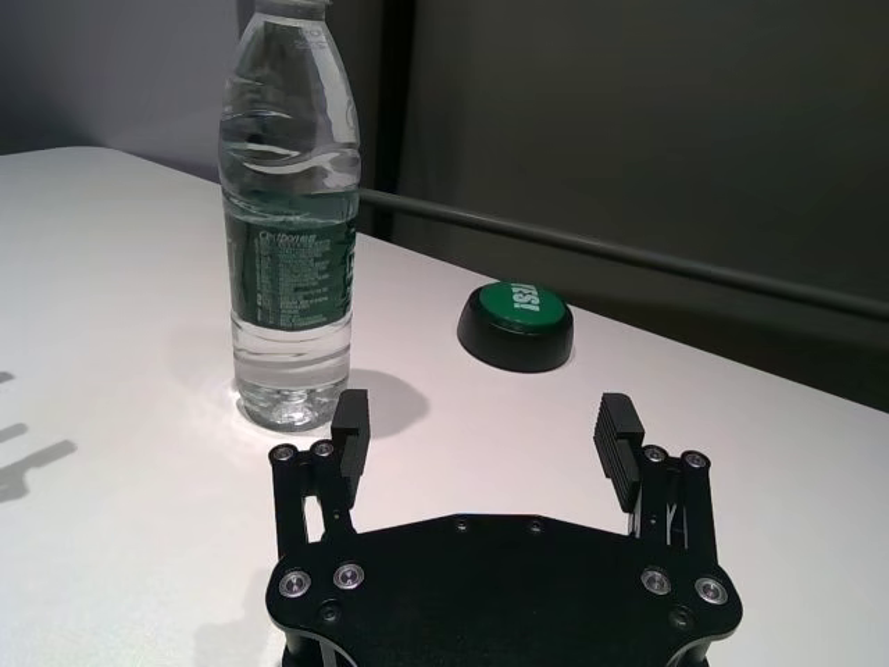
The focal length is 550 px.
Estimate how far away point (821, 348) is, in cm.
81.5
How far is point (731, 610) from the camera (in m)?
0.098
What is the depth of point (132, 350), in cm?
33.9
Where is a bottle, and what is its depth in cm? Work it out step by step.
Position in the image: (288, 125)
Endpoints: (225, 215), (354, 215)
Apparent size = 354 - 225 = 129 px
True size ≈ 5.5 cm
Distance = focal length * true size / apparent size = 550 * 5.5 / 129 = 23.4 cm
